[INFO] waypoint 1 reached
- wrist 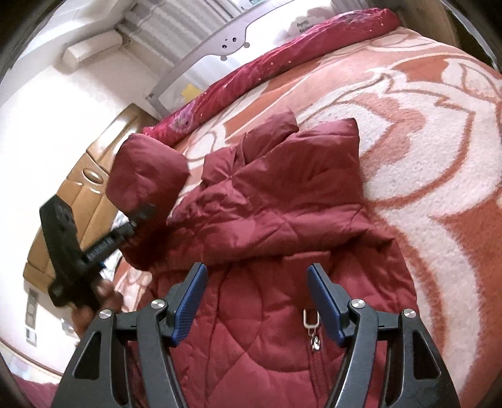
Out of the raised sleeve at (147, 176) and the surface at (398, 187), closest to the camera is the surface at (398, 187).
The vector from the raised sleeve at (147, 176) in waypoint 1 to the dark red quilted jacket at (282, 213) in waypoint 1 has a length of 19.0 cm.
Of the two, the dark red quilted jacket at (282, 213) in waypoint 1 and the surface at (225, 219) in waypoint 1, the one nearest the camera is the dark red quilted jacket at (282, 213) in waypoint 1.
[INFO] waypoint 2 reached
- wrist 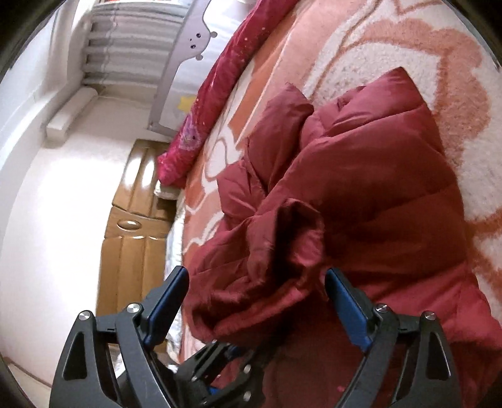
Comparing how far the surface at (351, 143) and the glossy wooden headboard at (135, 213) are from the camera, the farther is the glossy wooden headboard at (135, 213).
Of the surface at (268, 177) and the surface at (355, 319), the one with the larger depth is the surface at (268, 177).
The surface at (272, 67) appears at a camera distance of 39.6 cm.
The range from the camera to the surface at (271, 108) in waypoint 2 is 23.1 cm.
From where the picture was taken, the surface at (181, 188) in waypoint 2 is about 130.0 cm away.
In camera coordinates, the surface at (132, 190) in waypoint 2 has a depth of 132.5 cm.
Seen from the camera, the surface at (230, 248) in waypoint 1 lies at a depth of 23.1 cm.
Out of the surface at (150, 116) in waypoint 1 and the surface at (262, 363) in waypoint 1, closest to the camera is the surface at (262, 363) in waypoint 1.
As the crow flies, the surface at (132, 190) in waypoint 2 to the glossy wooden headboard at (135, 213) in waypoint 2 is 22.3 cm.
